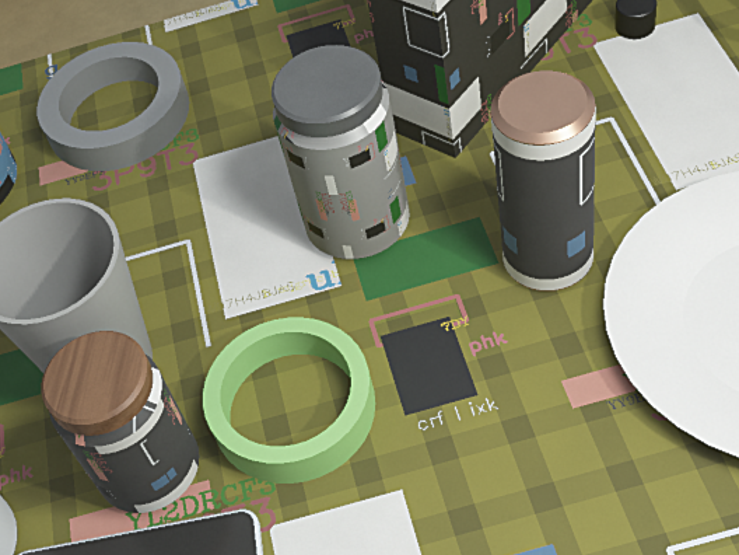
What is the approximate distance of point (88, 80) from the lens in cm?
86.0

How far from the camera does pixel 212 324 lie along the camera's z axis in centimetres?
72.1

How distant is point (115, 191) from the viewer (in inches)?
31.62

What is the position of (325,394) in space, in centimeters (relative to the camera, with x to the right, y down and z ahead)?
(-2.6, 6.8, 67.8)

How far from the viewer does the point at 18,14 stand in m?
2.484

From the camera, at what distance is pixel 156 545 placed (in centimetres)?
62.5

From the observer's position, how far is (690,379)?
2.102ft

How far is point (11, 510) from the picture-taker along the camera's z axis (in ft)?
2.142

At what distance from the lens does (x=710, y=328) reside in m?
0.665

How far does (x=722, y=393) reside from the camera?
2.087 feet

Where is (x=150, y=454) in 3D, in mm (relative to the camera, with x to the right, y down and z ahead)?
(-115, 93, 602)

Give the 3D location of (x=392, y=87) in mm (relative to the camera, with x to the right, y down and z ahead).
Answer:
(15, -123, 759)
